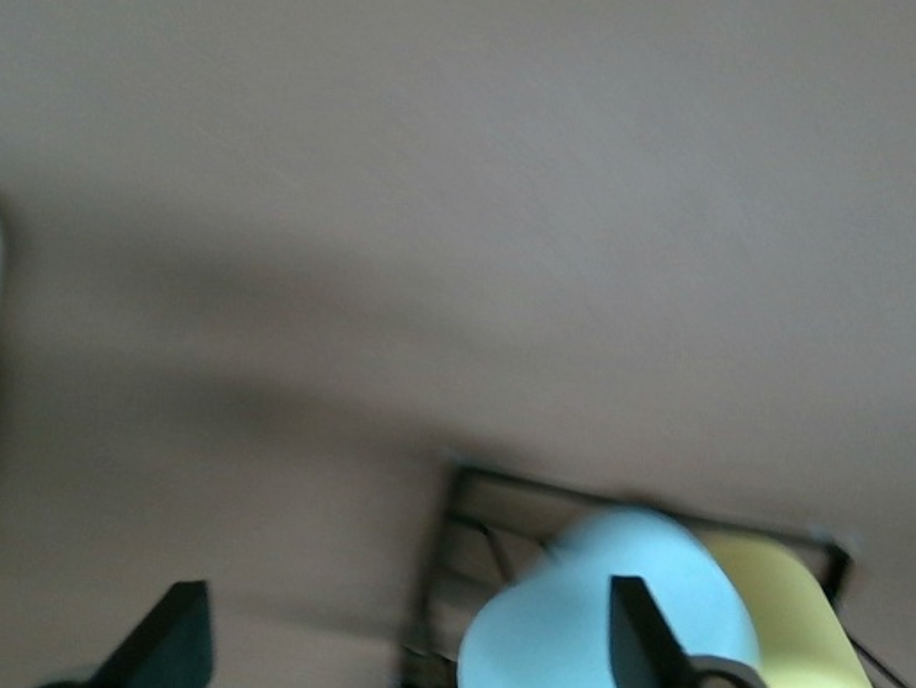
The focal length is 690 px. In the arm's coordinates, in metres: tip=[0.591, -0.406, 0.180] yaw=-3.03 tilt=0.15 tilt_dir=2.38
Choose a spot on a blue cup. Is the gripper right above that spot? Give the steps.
Blue cup: pixel (569, 646)
Where the gripper would land: (400, 382)
Error right in the image ≈ 0.044 m
Error up in the image ≈ -0.034 m
Image right, in the arm's axes = (cos(yaw), sin(yaw)) = (cos(-3.03), sin(-3.03)) = (-0.994, -0.111)
Image up, in the arm's axes = (-sin(yaw), cos(yaw)) = (0.111, -0.994)
Move = error right × image right + error up × image up = 0.044 × (-0.994, -0.111) + (-0.034) × (0.111, -0.994) = (-0.048, 0.029) m
New position = tip + move = (0.591, -0.406) + (-0.048, 0.029) = (0.543, -0.377) m
Distance to move = √((-0.048)² + 0.029²) = 0.056 m
Lined up (within 0.02 m)? 0.056 ≥ 0.02, so no
